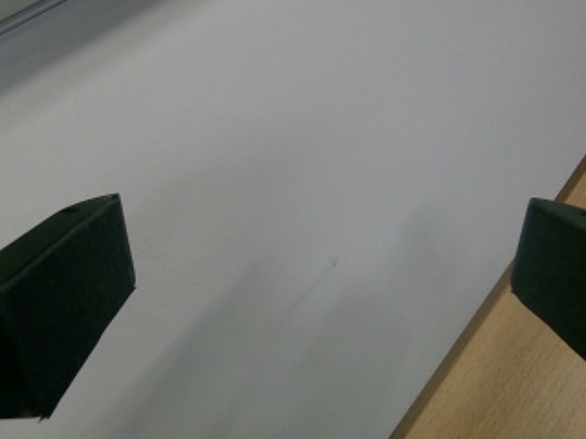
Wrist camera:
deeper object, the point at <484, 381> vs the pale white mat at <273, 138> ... pale white mat at <273, 138>
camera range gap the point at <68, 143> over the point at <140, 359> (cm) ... 4
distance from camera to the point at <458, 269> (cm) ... 13
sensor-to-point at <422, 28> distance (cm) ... 20
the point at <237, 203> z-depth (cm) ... 15
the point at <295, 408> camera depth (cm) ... 11
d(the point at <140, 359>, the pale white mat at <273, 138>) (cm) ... 10
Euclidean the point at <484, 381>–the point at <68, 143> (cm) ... 18
